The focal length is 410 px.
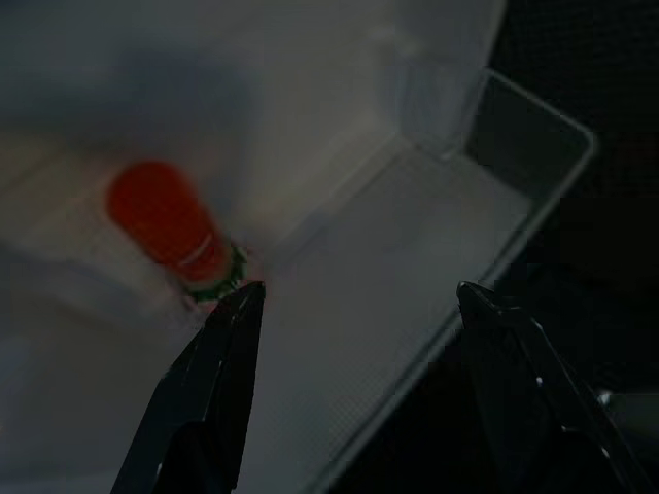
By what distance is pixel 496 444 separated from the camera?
79mm

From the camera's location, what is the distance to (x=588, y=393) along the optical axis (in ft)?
0.231

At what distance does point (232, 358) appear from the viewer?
7.9cm

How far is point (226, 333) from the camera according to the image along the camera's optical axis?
82mm

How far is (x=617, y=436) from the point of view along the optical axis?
0.064 meters

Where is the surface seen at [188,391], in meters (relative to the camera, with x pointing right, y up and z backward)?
(-0.024, -0.024, -0.069)

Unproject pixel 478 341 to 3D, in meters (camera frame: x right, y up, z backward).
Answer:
(0.033, -0.021, -0.093)

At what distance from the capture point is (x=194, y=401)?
0.222 feet

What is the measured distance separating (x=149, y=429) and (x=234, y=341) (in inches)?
0.88

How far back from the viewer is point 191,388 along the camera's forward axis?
0.230ft

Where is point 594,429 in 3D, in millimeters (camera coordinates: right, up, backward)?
(41, -28, -64)

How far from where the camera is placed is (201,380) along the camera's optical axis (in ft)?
0.234

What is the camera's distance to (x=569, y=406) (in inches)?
2.64
